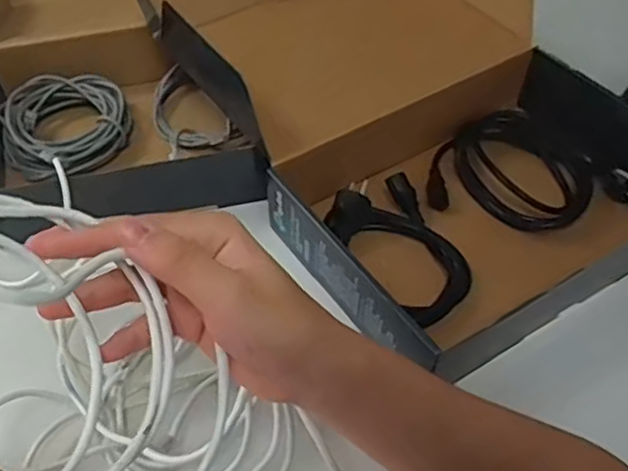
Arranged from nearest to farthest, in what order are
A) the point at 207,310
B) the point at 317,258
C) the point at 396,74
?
1. the point at 207,310
2. the point at 317,258
3. the point at 396,74

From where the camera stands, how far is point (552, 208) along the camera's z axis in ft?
2.24

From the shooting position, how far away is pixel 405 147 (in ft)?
2.53

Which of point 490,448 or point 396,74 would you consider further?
point 396,74

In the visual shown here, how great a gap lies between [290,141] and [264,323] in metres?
0.41

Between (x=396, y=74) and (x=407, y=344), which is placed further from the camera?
(x=396, y=74)

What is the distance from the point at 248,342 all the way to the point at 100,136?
1.548 feet

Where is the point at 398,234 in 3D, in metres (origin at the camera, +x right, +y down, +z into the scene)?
(0.079, -0.001, 0.657)

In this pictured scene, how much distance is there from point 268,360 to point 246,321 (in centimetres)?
2.5

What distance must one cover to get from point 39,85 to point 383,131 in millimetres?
394

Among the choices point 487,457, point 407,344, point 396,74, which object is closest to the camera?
point 487,457

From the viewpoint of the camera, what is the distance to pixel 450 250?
2.102ft

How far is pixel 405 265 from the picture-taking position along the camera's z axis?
0.64 metres

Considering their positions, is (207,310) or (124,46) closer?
(207,310)

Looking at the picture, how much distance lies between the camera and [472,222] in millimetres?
688

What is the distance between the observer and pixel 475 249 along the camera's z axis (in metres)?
0.68

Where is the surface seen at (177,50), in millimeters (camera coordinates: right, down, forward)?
(-144, -194, 714)

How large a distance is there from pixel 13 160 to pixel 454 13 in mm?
511

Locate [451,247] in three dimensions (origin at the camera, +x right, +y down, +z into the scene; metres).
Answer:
(0.126, 0.011, 0.645)

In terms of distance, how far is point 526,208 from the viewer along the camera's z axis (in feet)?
2.24

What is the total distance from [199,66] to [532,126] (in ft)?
1.17

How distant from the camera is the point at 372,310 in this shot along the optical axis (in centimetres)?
55.7

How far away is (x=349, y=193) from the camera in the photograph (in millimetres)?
651
